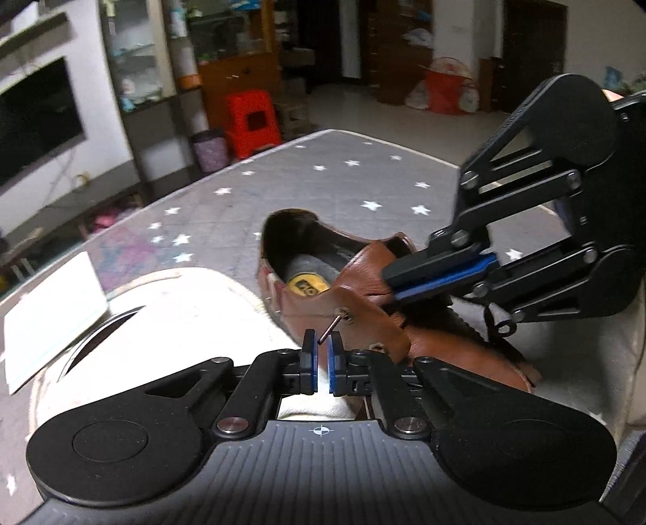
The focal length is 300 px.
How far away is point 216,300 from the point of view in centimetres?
28.1

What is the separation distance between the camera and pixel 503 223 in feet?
1.132

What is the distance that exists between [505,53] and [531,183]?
176.30 inches

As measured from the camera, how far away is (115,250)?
1.180ft

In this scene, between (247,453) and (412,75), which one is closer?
(247,453)

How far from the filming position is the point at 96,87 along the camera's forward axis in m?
1.299

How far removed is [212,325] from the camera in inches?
10.22

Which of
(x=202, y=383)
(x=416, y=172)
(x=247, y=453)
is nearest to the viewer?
(x=247, y=453)

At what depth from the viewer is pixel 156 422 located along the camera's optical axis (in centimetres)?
5.6

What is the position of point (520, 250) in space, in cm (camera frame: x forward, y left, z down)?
(30.5, -24.1, -1.8)

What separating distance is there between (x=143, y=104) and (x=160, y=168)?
1.815 ft

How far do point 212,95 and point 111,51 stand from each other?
86.9cm

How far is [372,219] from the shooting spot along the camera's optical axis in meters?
0.367

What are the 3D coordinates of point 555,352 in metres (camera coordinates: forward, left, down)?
(0.203, -0.214, 0.080)

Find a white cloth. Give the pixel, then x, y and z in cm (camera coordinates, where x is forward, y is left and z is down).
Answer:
(182, 307), at (27.7, 13.9, 4.3)

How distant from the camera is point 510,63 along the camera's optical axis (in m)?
2.718

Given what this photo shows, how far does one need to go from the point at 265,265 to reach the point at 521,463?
191mm

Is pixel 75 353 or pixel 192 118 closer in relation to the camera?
pixel 75 353

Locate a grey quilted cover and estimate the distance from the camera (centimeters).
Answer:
(323, 181), 44.7 centimeters
